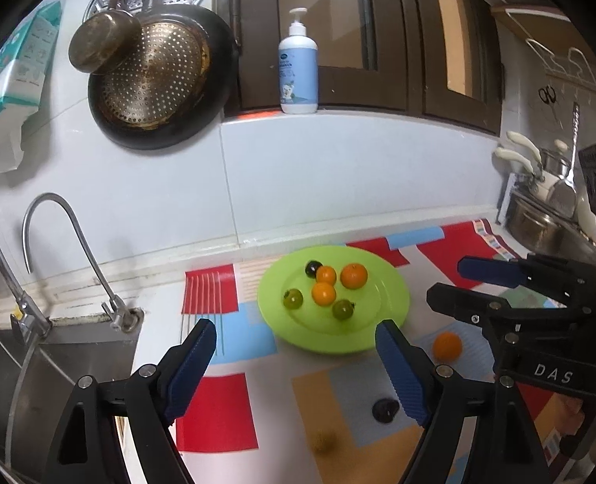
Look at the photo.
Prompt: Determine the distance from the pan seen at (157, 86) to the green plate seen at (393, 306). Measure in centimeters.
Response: My estimate is 43.0 cm.

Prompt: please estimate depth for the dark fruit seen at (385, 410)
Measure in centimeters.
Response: 18.0 cm.

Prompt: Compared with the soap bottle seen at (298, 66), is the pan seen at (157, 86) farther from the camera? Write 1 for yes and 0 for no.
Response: 0

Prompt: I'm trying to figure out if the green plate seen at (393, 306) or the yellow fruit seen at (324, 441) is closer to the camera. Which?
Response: The yellow fruit is nearer.

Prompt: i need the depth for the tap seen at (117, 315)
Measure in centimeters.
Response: I'd estimate 28.9 cm.

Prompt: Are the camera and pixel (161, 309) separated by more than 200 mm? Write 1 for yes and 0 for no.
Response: 1

